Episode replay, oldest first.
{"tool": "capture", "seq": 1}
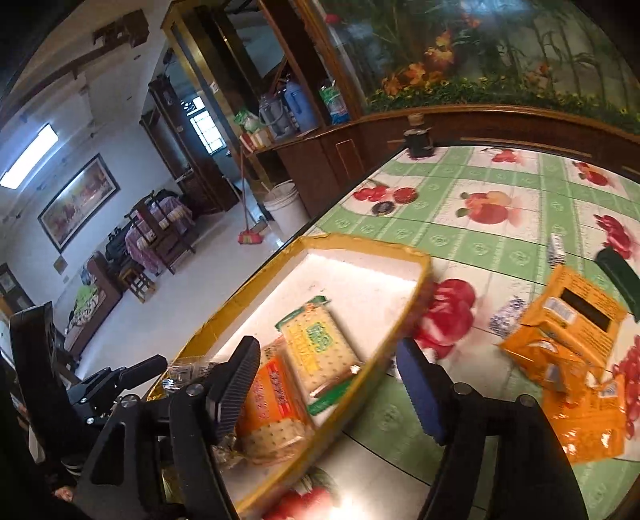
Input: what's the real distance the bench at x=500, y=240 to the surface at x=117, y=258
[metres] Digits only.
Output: 4.96
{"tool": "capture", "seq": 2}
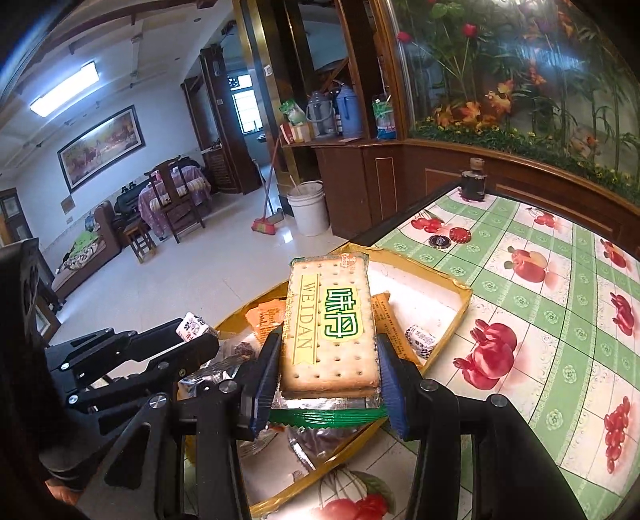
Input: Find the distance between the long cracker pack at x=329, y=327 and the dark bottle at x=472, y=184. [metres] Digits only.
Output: 0.50
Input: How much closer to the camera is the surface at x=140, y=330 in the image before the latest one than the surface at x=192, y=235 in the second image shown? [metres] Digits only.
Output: 0.67
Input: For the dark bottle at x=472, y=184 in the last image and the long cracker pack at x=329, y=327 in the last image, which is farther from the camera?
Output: dark bottle
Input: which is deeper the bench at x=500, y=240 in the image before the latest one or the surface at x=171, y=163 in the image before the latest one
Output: surface at x=171, y=163 in the image before the latest one
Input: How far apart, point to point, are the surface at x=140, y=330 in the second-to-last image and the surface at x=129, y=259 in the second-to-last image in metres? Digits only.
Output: 1.53
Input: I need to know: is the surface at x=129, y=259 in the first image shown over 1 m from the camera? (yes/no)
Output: yes
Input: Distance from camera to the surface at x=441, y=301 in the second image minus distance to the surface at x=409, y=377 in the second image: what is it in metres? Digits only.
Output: 0.17
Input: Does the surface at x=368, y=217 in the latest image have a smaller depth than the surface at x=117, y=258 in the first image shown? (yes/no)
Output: yes
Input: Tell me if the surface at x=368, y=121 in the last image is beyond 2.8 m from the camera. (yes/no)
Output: no
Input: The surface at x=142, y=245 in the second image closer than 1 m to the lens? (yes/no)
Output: no
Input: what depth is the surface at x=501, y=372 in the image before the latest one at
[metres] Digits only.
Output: 0.14
